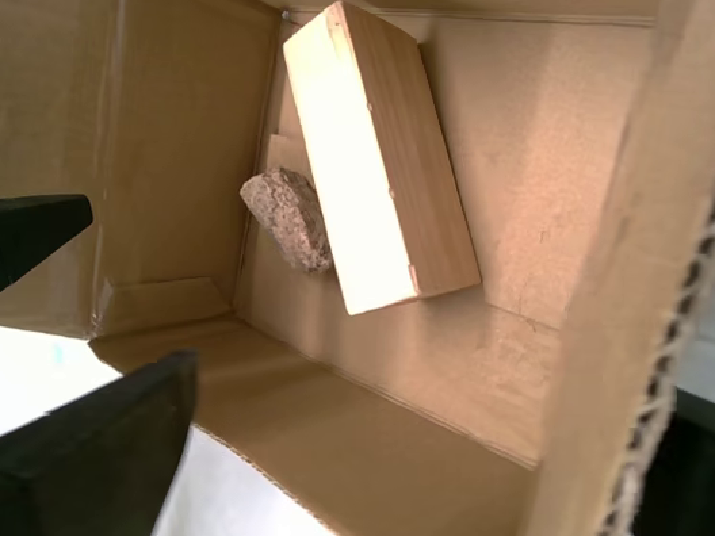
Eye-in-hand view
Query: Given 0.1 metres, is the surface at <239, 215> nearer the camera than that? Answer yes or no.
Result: no
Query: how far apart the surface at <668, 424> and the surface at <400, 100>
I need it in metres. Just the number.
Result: 0.181
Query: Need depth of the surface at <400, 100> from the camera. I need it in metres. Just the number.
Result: 0.231
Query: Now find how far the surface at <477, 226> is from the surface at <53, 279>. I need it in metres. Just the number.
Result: 0.208
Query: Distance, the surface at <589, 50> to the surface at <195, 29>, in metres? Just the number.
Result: 0.189
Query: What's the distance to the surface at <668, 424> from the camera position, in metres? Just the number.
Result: 0.080
